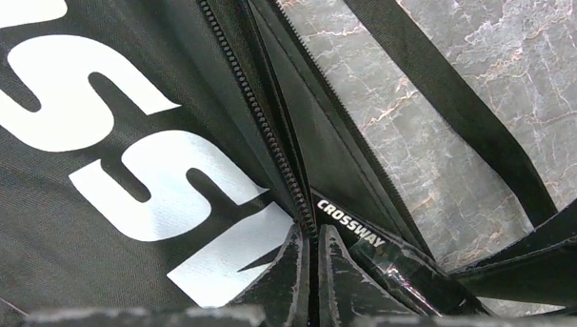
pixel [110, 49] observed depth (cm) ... 17
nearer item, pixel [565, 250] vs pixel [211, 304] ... pixel [565, 250]
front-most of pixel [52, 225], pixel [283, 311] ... pixel [283, 311]
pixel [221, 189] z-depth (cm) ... 18
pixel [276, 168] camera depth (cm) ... 17
